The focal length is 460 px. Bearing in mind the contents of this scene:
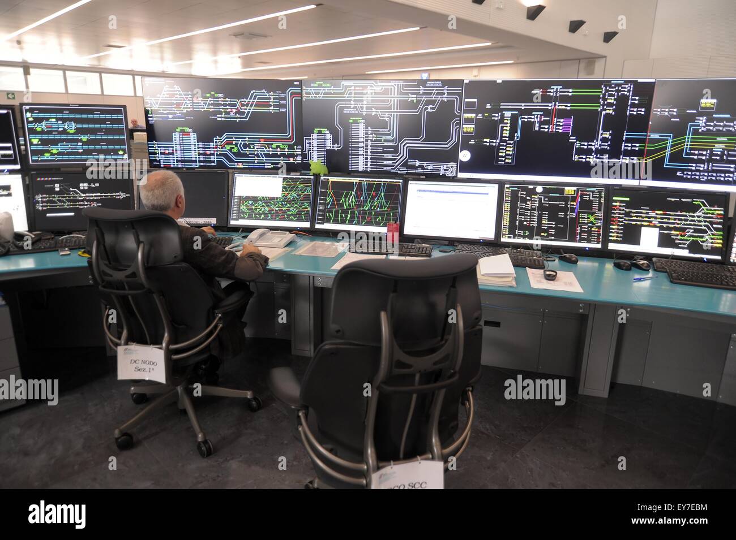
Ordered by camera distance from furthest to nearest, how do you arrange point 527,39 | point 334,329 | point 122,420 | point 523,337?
point 527,39 → point 523,337 → point 122,420 → point 334,329

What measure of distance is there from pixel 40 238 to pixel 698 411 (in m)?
3.79

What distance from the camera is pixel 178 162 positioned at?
3.01 meters

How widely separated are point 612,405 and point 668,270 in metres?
0.80

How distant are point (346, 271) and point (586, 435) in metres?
1.79

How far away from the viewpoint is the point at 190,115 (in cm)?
293

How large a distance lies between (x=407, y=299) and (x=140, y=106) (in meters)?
14.3

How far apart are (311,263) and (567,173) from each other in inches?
60.1

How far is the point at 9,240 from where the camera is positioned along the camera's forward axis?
2.50 meters

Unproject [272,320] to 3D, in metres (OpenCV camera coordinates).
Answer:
(-0.67, 0.35, 3.18)

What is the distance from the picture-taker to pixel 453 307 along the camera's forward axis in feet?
3.81

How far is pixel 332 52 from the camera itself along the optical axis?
9.74 m

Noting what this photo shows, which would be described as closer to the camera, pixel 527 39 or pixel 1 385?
pixel 1 385

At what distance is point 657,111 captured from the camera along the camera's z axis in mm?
2406

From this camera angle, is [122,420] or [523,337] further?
[523,337]

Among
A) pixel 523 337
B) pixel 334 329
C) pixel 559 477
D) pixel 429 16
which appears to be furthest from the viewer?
pixel 429 16

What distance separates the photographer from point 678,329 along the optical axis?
2447 mm

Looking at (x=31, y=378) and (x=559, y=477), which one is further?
(x=31, y=378)

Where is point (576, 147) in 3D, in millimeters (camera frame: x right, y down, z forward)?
(1165, -686, 2543)

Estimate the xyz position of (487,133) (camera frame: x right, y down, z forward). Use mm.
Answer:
(696, -793, 2648)

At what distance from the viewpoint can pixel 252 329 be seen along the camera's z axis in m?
3.24

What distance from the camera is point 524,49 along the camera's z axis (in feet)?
23.9

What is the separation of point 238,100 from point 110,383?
188cm
